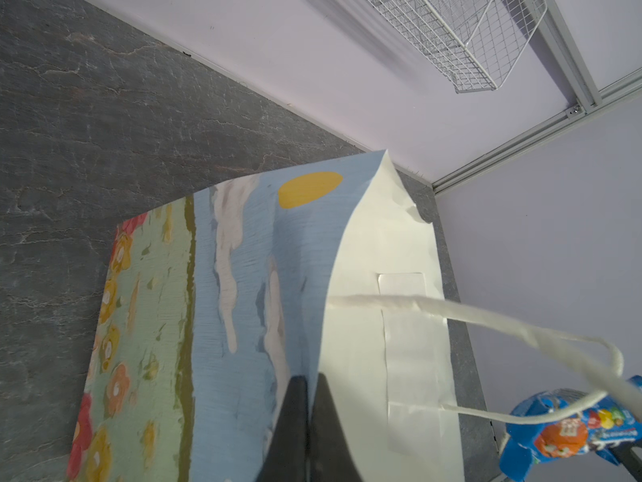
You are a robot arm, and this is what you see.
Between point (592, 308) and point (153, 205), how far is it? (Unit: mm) 894 mm.
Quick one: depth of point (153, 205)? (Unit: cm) 33.9 cm.
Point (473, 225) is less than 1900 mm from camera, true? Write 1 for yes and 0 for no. 1
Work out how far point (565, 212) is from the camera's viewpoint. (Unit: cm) 70.0 cm.
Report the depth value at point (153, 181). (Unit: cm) 34.8 cm.
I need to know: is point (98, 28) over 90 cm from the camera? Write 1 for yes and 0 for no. 0
